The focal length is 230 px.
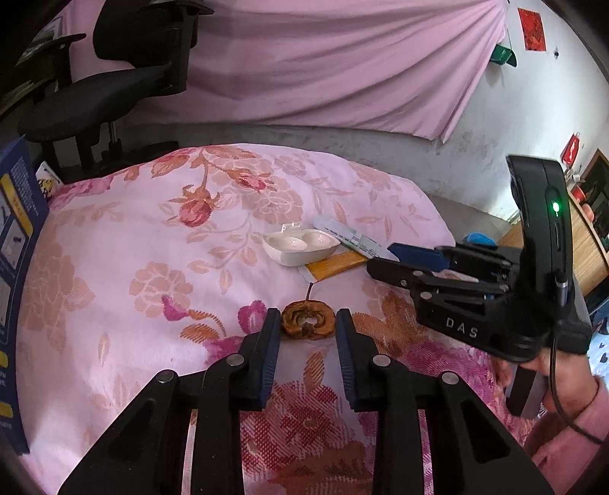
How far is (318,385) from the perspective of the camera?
0.098 m

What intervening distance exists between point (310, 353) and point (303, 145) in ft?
3.546

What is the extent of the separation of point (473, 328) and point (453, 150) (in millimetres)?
1501

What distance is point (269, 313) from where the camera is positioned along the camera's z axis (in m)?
0.110

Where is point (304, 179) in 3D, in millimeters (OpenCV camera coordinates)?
(-1, -74, 217)

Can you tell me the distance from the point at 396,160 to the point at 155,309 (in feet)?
4.435

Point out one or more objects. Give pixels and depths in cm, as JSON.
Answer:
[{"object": "floral pink bedcover", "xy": [114, 267], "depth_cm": 9.9}, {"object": "brown dried fruit slice", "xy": [308, 319], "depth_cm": 11.9}]

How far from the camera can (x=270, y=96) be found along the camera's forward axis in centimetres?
73.9

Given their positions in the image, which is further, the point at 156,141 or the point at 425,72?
the point at 156,141

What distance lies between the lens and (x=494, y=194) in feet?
4.958

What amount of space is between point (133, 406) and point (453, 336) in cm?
14.8

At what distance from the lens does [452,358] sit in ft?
0.421

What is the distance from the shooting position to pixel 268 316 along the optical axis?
0.107 metres

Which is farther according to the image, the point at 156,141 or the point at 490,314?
the point at 156,141

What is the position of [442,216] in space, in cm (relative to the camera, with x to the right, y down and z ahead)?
(88.4, -26.3, 131.4)

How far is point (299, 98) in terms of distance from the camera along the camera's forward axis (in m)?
0.764

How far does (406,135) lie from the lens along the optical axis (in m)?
1.033

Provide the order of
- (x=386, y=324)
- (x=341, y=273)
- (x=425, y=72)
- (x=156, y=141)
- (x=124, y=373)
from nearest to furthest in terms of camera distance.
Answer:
(x=124, y=373) → (x=386, y=324) → (x=341, y=273) → (x=425, y=72) → (x=156, y=141)
